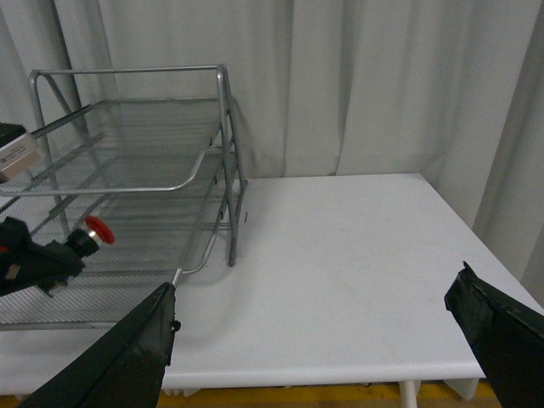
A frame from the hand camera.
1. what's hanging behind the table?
pale curtains
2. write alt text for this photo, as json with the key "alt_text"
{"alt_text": "a metal mesh rack on a white table in front of pale curtains, with black gripper fingers at the bottom corners"}
3. Which of the point near (99, 229) and pixel (45, 140) is at the greater distance from the camera?
Pixel (45, 140)
4. How far from the camera would you say pixel (472, 115) is?
~66.8 centimetres
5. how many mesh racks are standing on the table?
just one
